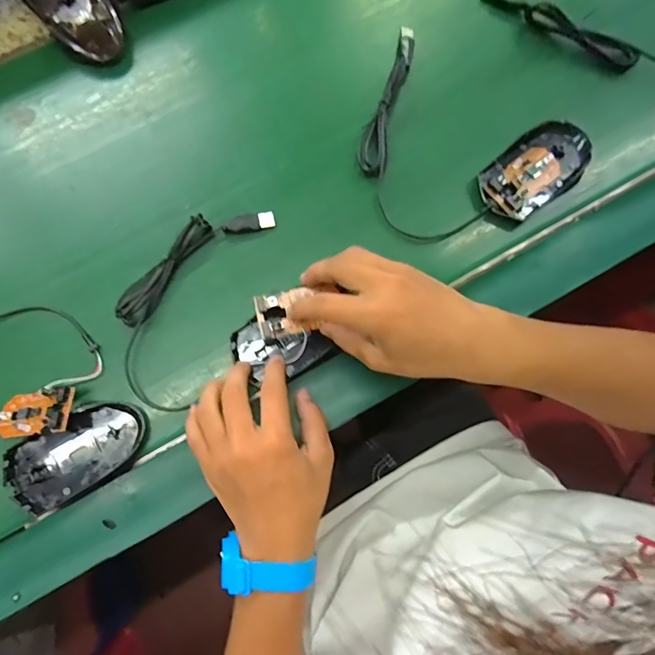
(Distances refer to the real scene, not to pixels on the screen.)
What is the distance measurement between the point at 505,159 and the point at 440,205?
0.18 m

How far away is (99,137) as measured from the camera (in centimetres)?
40.1

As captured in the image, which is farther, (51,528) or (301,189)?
(301,189)

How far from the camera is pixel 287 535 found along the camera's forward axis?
0.959 feet

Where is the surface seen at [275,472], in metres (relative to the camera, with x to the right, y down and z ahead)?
(-0.037, 0.100, 0.292)

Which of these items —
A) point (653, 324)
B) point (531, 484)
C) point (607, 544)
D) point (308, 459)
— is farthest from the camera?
point (653, 324)

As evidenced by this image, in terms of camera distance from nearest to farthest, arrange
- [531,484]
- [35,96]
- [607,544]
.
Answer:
1. [607,544]
2. [35,96]
3. [531,484]

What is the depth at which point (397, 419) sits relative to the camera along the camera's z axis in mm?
569

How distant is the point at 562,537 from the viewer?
380 millimetres

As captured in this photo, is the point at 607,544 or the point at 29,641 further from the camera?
the point at 29,641

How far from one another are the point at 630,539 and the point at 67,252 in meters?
0.54

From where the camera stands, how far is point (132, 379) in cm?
34.9

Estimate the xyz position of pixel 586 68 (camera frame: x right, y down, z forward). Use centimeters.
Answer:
(25.1, -25.1, 47.0)

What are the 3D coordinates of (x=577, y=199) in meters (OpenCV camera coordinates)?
(0.219, -0.112, 0.420)

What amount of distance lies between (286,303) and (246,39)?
282 millimetres

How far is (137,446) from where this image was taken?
34.1cm

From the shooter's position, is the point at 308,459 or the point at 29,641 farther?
the point at 29,641

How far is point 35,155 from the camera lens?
388mm

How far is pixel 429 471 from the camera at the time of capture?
18.80 inches

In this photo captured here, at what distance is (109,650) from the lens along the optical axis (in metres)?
0.93

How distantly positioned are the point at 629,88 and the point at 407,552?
50.4cm

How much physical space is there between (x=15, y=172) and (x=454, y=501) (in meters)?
0.54
